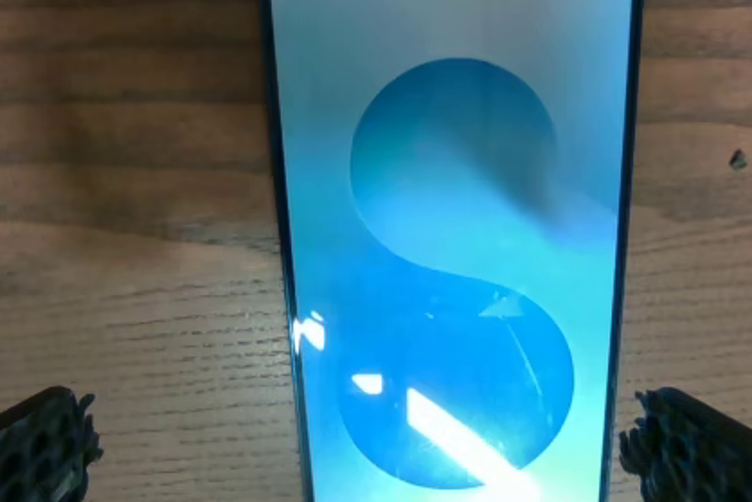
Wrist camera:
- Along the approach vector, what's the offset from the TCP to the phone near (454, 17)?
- 5.0 cm
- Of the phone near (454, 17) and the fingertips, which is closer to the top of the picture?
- The phone near (454, 17)
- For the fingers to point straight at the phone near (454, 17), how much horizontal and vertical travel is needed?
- Right by 2.0 cm / up by 5.7 cm
